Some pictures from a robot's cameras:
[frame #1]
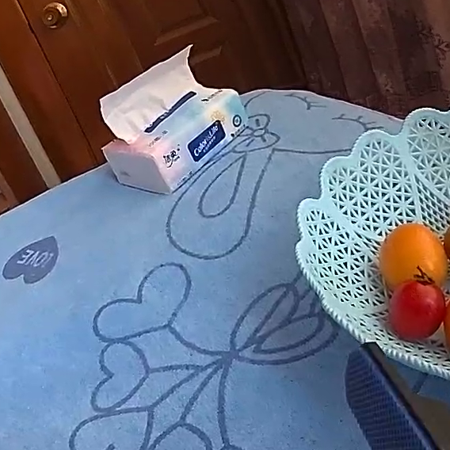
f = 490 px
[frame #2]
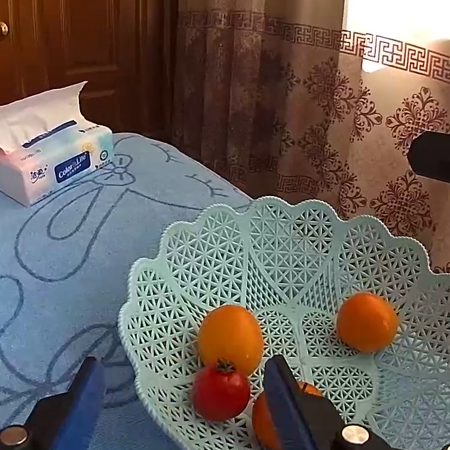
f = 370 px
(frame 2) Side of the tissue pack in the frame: left.
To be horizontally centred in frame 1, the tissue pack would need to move right.
